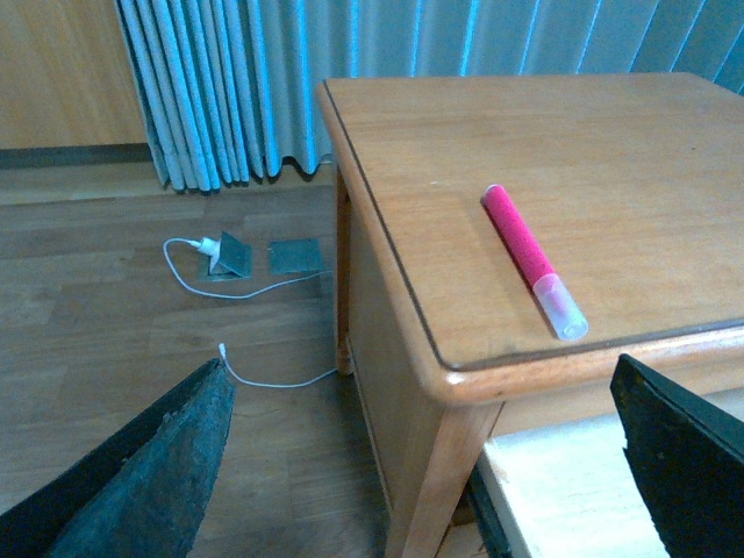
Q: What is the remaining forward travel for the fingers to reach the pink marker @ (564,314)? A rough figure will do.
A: Around 127mm forward.
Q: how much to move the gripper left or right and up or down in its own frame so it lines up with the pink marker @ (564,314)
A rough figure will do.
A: Move the gripper 93mm right and 70mm down.
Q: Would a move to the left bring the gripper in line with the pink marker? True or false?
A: False
